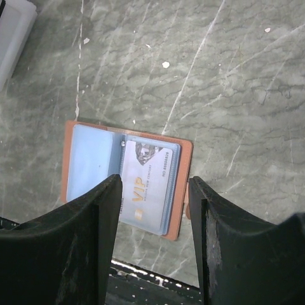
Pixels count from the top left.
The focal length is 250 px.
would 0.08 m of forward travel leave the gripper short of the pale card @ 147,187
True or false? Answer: false
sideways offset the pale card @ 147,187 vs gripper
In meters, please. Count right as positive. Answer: -0.014
